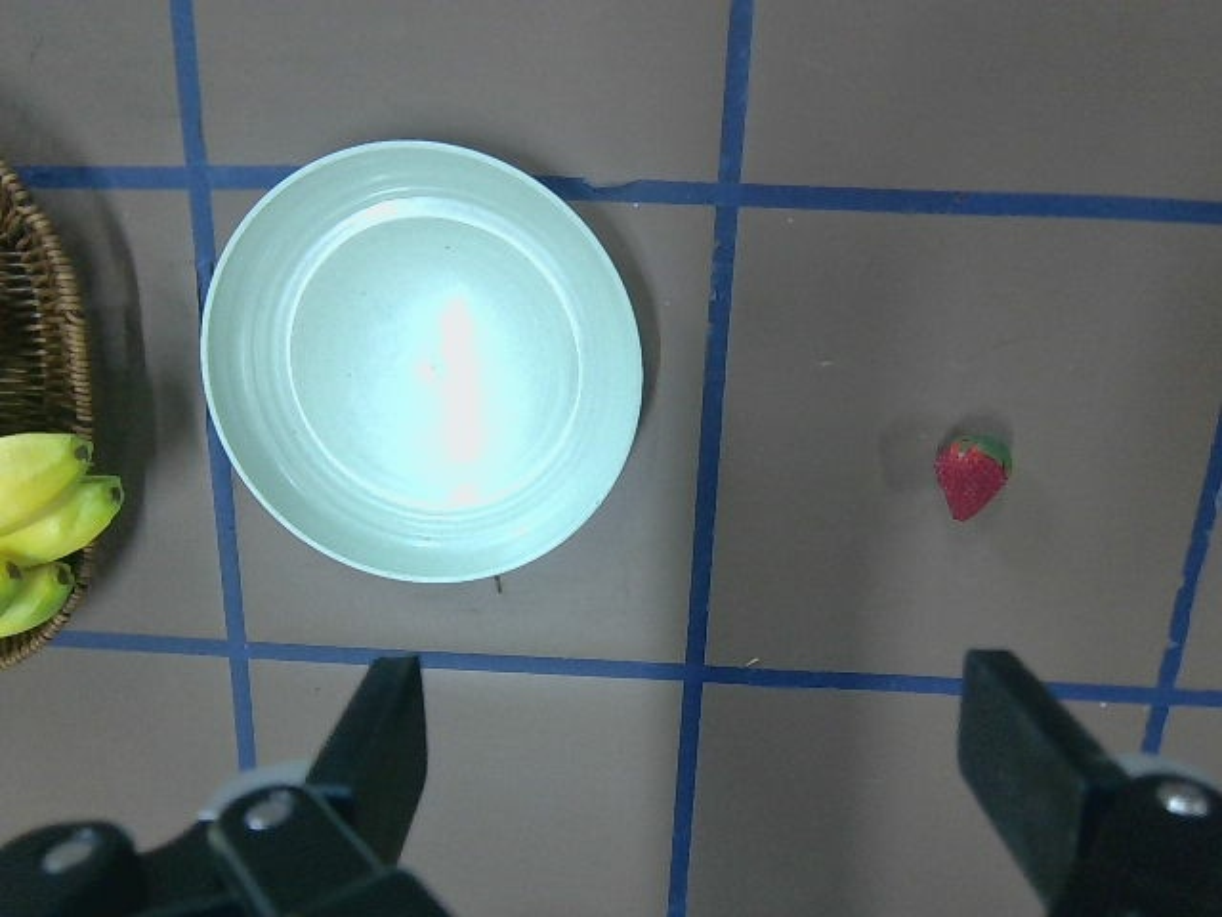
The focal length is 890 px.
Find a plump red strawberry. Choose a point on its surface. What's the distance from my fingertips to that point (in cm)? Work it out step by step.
Where the fingertips would meet: pixel (690, 672), depth: about 15.9 cm
Plump red strawberry: pixel (974, 467), depth: about 39.7 cm
Ahead = object depth - fingertip depth = 39.7 - 15.9 = 23.8 cm
Right of the fingertips: about 14.3 cm
Down from the fingertips: about -3.4 cm
Distance = sqrt(ahead^2 + right^2 + down^2) = sqrt(23.8^2 + 14.3^2 + (-3.4)^2) = 28.0 cm
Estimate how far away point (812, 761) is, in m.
0.474
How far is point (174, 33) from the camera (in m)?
0.385
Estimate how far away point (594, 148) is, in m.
0.392
